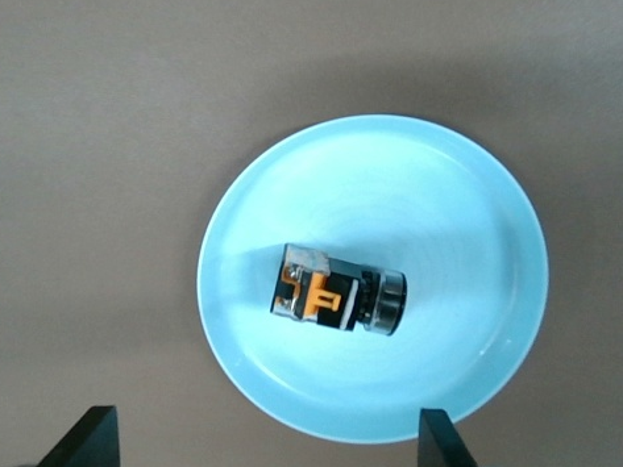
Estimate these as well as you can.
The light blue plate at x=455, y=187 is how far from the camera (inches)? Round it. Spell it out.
eleven inches

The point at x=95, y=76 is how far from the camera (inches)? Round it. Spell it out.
ten inches

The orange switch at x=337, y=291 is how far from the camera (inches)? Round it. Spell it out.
ten inches

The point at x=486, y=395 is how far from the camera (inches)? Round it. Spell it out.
eleven inches

